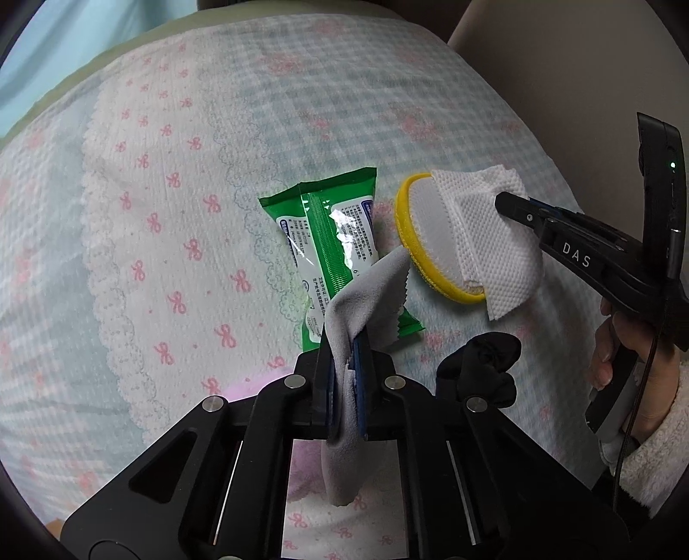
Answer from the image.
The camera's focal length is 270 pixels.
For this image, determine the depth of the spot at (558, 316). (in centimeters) Its depth is about 21.3cm.
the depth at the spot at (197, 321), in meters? The camera is 0.151m from the spot at (197, 321).
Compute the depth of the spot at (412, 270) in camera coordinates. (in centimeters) The camera is 19.0cm from the spot at (412, 270).
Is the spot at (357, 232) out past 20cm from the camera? no
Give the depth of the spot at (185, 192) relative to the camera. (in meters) Approximately 0.168m.
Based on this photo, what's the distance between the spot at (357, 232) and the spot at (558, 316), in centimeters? Just about 24.4cm.
